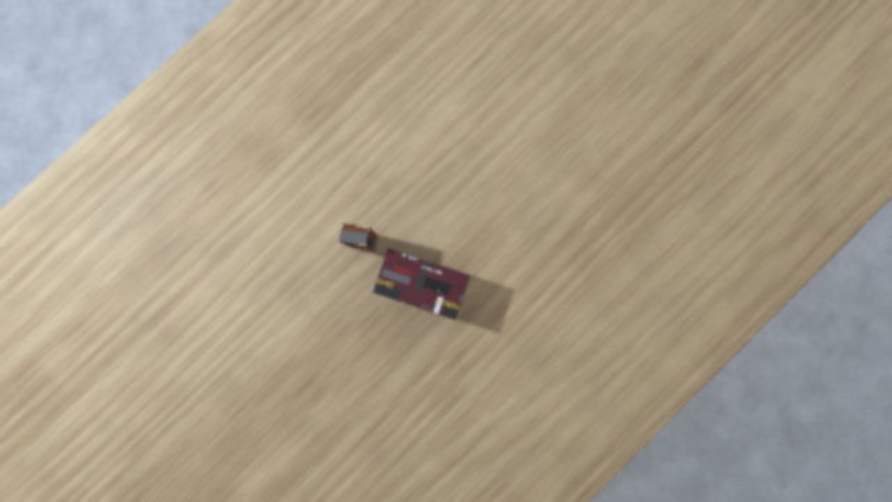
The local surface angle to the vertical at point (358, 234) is 89 deg.
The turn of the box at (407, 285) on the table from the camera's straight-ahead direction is 69 deg.
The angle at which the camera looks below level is 85 deg.
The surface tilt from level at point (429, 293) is 0 deg.
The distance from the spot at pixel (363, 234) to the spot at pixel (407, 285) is 6 cm.
